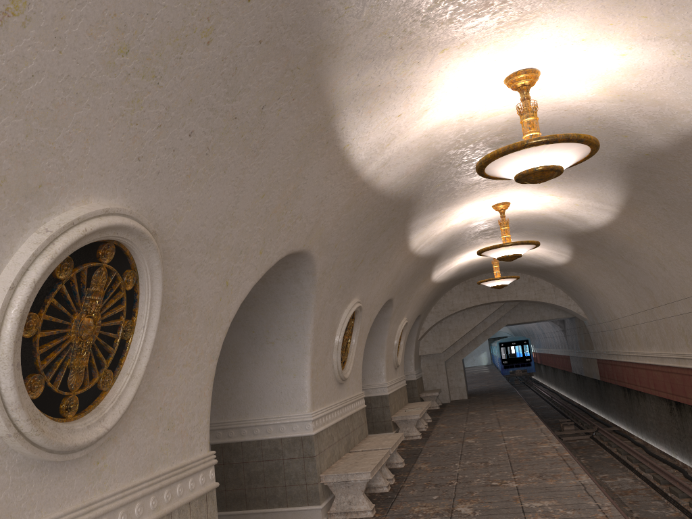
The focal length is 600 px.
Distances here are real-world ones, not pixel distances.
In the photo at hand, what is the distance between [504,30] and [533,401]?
27.4 meters

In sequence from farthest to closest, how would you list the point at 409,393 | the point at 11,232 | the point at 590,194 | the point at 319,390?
the point at 409,393, the point at 590,194, the point at 319,390, the point at 11,232

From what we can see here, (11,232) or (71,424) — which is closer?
(11,232)

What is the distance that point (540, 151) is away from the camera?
4.70 metres

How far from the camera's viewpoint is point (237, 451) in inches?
281

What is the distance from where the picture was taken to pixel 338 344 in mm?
8160

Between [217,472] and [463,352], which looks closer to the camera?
[217,472]

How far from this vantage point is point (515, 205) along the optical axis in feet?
32.9

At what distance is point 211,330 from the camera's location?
4.36m

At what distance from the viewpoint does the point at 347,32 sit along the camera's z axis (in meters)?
3.61

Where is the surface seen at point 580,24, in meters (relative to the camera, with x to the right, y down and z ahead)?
(1.72, -1.72, 4.40)

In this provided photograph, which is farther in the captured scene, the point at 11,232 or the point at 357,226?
the point at 357,226

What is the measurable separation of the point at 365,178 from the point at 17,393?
398 cm

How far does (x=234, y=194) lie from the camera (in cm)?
398

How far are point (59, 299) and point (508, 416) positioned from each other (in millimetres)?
13131

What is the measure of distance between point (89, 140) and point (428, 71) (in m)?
2.83

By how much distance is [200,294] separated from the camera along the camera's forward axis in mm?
4066

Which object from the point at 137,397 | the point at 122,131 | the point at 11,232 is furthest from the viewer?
the point at 137,397

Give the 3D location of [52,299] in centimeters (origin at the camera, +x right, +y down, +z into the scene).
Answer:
(-131, 18, 266)

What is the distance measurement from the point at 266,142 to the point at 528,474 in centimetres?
626

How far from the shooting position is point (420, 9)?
149 inches

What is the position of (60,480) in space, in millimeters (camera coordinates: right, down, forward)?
(-1346, 1040, 2825)

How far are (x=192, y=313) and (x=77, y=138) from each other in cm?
175
